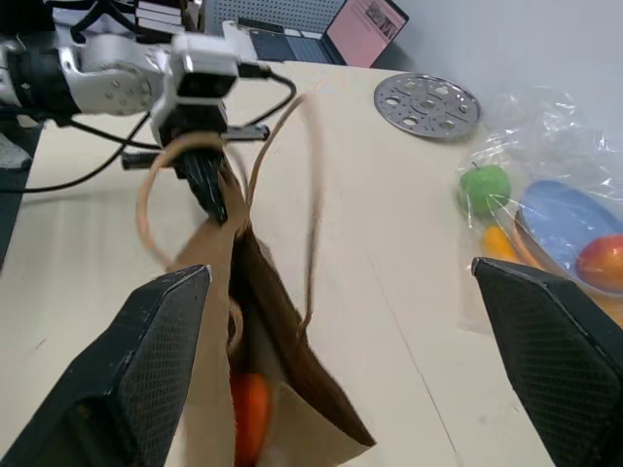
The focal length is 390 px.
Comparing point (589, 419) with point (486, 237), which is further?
point (486, 237)

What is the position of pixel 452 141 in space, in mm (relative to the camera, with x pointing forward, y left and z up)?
(705, -272, 169)

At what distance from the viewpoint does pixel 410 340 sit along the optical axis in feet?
1.38

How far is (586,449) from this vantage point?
2.52 inches

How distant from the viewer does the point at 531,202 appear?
51.1cm

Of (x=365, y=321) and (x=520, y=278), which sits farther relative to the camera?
(x=365, y=321)

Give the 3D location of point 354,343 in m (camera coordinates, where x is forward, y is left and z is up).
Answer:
(0.405, -0.053, -0.116)

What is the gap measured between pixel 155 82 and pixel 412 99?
0.58 m

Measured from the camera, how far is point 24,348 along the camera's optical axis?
332 mm

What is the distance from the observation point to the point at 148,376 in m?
0.07

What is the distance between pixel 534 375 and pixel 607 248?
0.53m

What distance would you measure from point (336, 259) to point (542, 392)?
1.305 feet

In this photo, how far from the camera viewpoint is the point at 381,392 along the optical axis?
377 millimetres

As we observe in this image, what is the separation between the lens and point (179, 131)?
12.25 inches

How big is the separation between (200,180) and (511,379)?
26.9 centimetres

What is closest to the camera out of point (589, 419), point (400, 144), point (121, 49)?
point (589, 419)

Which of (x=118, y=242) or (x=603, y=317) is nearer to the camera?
(x=603, y=317)

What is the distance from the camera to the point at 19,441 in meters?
0.06

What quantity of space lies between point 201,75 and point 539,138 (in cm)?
57.9

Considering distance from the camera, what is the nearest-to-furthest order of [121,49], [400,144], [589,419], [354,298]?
[589,419], [121,49], [354,298], [400,144]

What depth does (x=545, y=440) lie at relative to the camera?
7.4 cm

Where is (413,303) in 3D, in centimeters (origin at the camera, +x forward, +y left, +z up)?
(45.6, -12.9, -8.3)

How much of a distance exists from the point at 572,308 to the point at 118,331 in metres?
0.08
